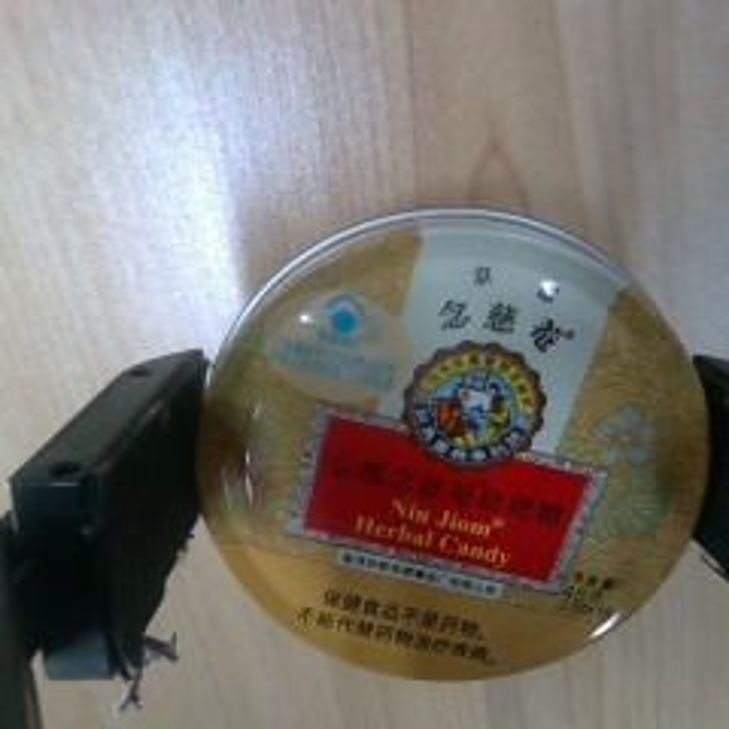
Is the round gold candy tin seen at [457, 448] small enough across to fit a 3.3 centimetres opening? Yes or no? No
